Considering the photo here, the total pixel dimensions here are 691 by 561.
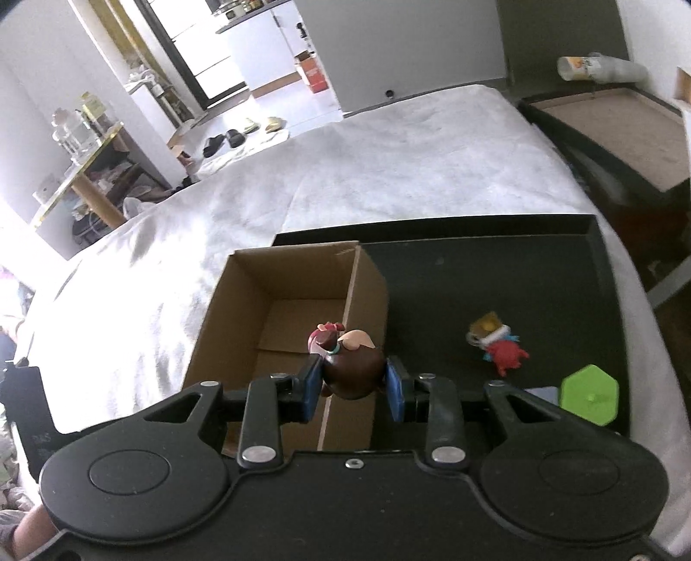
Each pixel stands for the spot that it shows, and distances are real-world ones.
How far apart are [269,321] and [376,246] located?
13.6cm

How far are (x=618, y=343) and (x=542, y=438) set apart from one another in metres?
0.205

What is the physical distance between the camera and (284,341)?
30.5 centimetres

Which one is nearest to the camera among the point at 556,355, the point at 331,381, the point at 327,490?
the point at 327,490

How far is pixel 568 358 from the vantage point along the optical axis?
0.676ft

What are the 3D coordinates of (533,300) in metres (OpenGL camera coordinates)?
(0.153, 0.001, -0.241)

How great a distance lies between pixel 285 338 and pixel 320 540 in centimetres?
27.3

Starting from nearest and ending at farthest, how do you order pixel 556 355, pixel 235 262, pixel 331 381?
pixel 331 381 → pixel 556 355 → pixel 235 262

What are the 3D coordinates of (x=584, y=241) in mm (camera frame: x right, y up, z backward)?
(219, 56, -241)

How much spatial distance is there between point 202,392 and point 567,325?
0.256m

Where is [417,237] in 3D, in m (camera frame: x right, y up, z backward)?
(0.066, 0.065, -0.315)

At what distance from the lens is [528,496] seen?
0.141 feet

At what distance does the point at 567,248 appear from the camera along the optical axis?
0.246 meters

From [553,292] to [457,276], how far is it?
0.296 feet

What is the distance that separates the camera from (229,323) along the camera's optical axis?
0.283 meters

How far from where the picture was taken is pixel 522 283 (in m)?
0.252

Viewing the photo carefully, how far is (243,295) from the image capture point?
0.300 m

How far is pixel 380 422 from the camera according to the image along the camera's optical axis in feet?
0.787

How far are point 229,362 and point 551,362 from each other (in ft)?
0.907

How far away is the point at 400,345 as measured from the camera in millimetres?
269

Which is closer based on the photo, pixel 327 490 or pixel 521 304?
pixel 327 490

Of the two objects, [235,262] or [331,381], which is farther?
[235,262]

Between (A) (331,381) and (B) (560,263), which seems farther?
(B) (560,263)
